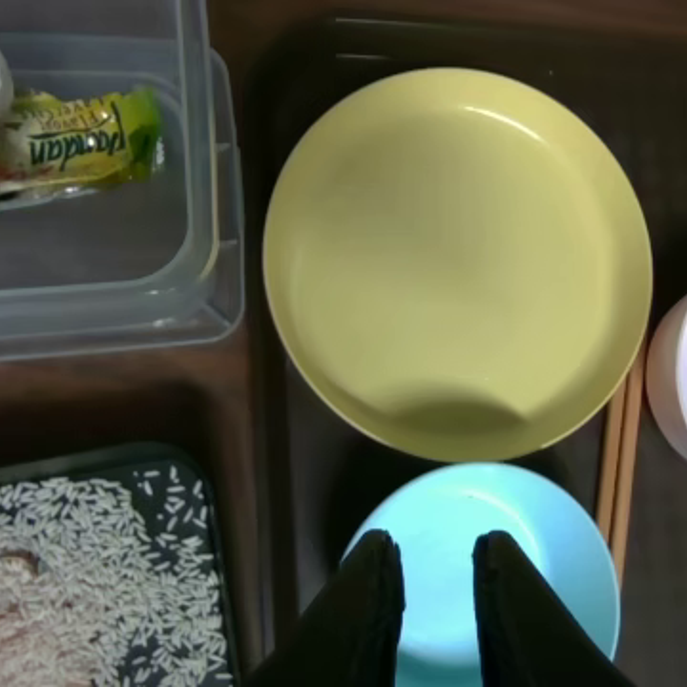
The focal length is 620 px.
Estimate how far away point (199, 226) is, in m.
0.184
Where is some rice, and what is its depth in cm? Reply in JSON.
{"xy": [21, 590], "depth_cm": 24.5}
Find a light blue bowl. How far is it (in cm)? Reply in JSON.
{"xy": [468, 499], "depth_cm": 29.0}
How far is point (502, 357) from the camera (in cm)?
30.5
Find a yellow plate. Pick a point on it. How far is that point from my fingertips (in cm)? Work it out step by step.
Where the fingertips would meet: at (426, 564), depth ≈ 9.5 cm
Yellow plate: at (458, 256), depth ≈ 30.5 cm
Forward = object depth - fingertip depth = 30.5 - 9.5 = 21.0 cm
Right of the fingertips ≈ 1.4 cm
Down from the fingertips ≈ -7.7 cm
Distance = sqrt(forward^2 + right^2 + down^2) = sqrt(21.0^2 + 1.4^2 + (-7.7)^2) = 22.4 cm
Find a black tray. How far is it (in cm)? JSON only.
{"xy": [684, 104], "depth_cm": 34.3}
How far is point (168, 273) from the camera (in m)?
0.179
